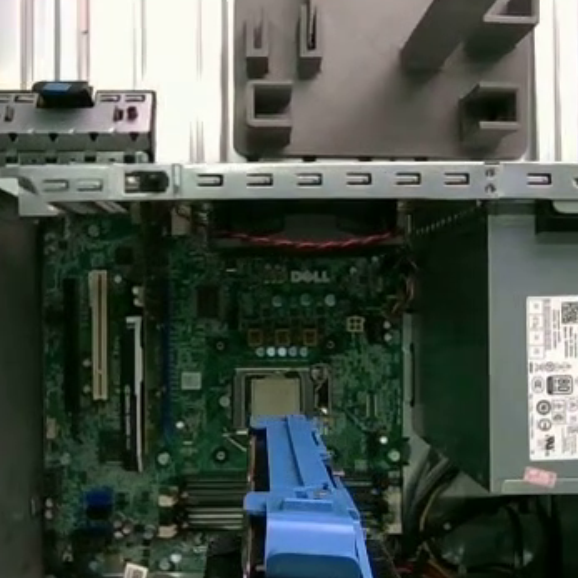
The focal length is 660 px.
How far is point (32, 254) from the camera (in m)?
0.43
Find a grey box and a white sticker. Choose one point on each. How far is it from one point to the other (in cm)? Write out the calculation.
Grey box: pixel (495, 262), depth ≈ 30.9 cm
White sticker: pixel (572, 395), depth ≈ 30.9 cm
Offset in the image plane ≈ 7.3 cm
Depth offset = 30.9 − 30.9 = 0.0 cm
Distance = √(offset in the image plane² + depth offset²) = √(7.3² + 0.0²) = 7.3 cm
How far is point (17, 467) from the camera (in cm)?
39.8
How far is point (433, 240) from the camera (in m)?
0.40
